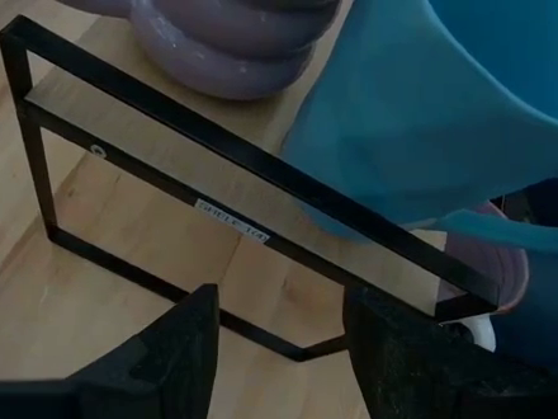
The up/down move of the end effector in its own frame that lines it up with the light blue mug at <474, 103> is 5 centimeters up.
Measured left/right from the fingertips, the light blue mug at <474, 103> sits 5 centimeters right.
